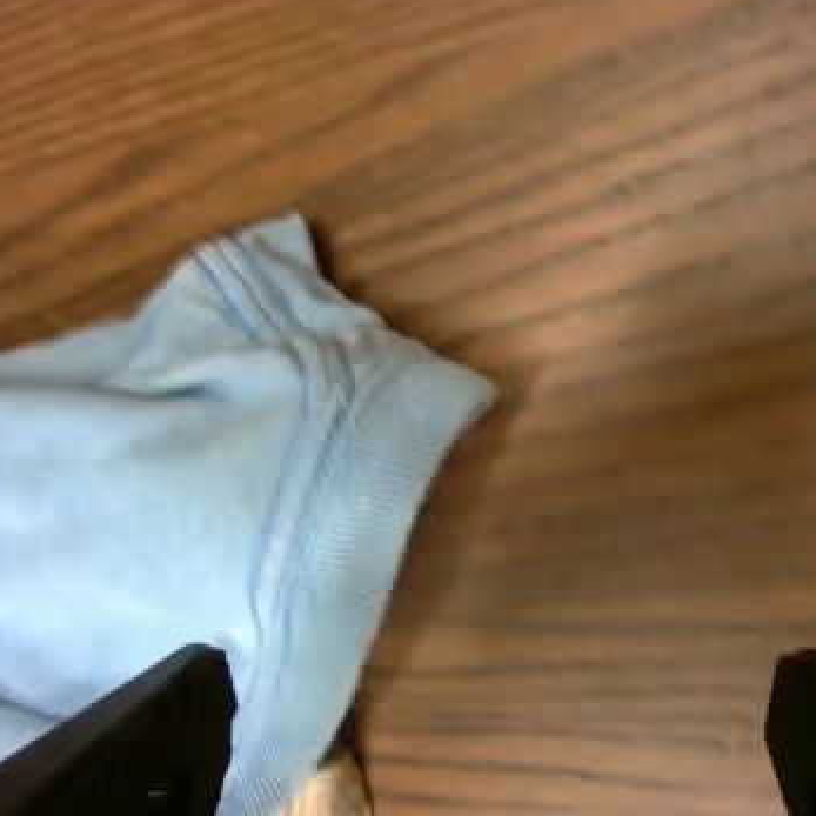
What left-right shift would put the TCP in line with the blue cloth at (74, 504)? 9.3 cm left
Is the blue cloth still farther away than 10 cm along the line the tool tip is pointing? No
